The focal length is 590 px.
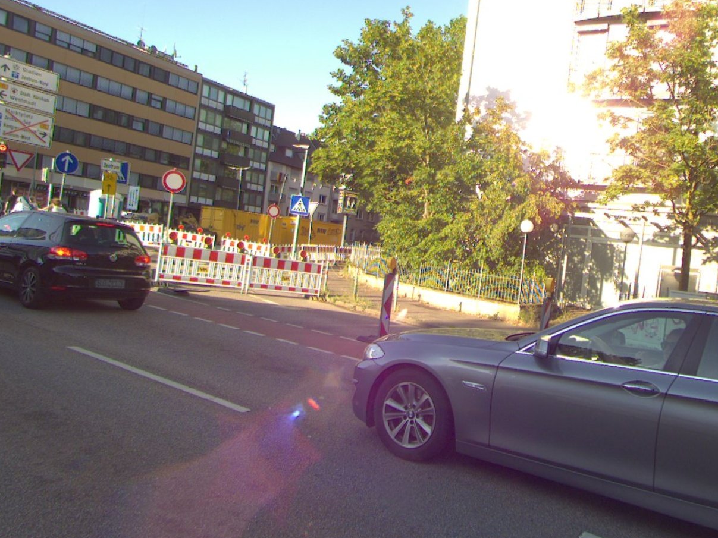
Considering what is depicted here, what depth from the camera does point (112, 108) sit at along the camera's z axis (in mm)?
63698

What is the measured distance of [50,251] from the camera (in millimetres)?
9635

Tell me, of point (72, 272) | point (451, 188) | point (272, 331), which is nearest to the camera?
point (72, 272)

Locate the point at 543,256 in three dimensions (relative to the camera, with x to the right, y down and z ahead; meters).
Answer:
(6.51, -0.42, 20.04)

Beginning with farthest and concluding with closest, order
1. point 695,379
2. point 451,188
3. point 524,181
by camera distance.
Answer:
point 451,188
point 524,181
point 695,379

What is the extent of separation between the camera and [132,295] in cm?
1028

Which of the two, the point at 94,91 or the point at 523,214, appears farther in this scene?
the point at 94,91

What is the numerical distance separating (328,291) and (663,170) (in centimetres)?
1053

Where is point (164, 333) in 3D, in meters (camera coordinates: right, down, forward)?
(-2.74, 0.89, 8.95)

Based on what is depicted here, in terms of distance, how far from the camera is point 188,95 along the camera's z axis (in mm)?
70376

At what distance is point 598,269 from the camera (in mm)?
18918

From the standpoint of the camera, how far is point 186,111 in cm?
7062

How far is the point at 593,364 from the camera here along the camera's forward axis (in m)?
3.65

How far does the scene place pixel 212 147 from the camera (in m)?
74.0

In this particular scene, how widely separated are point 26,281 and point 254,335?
3509mm

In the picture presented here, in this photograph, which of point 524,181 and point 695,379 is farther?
point 524,181

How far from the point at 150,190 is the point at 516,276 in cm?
5850

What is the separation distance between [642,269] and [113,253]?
15240mm

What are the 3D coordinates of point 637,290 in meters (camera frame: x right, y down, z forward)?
(7.64, 0.59, 15.24)

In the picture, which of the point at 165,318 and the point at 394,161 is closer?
the point at 165,318

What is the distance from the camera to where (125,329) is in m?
8.98

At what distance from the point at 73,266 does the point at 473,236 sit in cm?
1121

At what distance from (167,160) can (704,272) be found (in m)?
62.5
